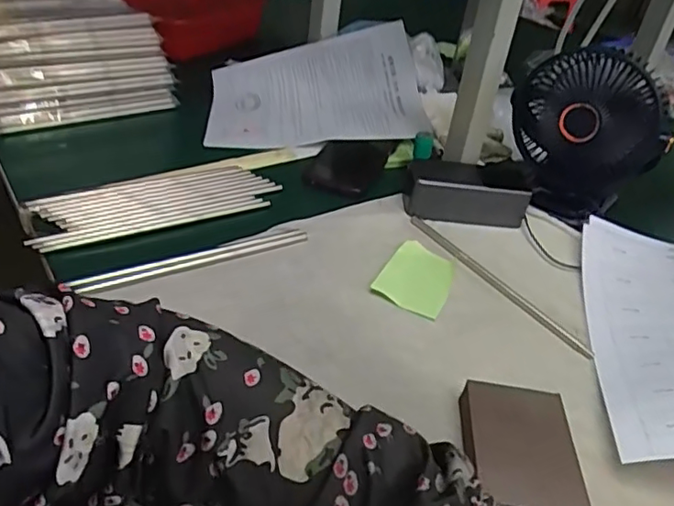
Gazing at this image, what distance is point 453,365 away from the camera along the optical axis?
0.48m

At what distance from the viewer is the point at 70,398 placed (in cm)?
22.1

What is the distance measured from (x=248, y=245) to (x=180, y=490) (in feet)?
1.13

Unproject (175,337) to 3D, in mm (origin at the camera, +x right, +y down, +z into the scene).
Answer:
(-70, 36, 251)

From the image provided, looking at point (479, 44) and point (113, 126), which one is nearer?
point (479, 44)

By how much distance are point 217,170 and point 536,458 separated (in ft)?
1.55

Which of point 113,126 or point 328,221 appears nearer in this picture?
point 328,221

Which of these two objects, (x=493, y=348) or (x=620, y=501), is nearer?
(x=620, y=501)

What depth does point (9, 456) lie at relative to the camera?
0.651ft

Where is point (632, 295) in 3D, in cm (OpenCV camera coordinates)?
(28.8, 4.1, 57.9)

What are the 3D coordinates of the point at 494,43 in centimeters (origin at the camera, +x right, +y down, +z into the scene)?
(16.5, -21.9, 61.0)

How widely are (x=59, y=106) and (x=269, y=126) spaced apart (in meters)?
0.28

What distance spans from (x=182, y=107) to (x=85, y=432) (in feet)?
2.27

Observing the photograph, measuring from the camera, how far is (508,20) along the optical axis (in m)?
0.60

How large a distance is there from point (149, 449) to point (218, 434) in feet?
0.10

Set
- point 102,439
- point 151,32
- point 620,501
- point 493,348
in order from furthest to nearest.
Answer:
1. point 151,32
2. point 493,348
3. point 620,501
4. point 102,439

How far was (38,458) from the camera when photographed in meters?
0.21

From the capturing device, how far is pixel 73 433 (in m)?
0.22

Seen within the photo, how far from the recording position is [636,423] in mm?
422

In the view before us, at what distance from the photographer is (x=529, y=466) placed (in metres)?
0.38

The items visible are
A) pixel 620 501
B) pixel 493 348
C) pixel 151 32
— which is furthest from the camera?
pixel 151 32

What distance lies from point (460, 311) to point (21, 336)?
386mm

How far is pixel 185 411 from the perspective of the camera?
23.7 centimetres
